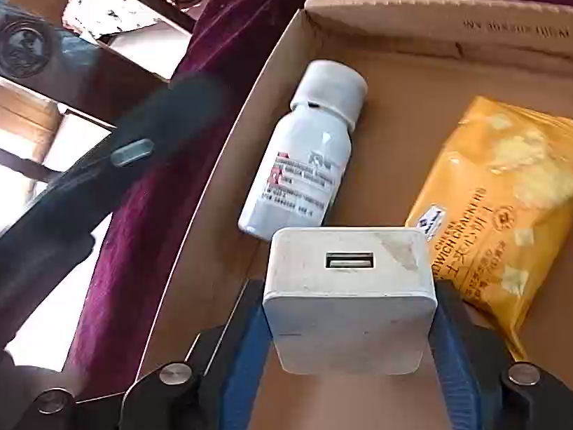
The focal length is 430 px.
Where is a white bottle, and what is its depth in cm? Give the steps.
Location: (304, 162)
Opposite edges: (271, 139), (344, 168)
Apparent span = √((344 - 271)² + (168 - 139)²) = 79 px
Actual span ≈ 3.1 cm
Distance = focal length × actual span / apparent span = 430 × 3.1 / 79 = 16.9 cm
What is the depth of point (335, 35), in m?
0.194
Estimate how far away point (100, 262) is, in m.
0.260
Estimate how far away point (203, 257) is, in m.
0.182
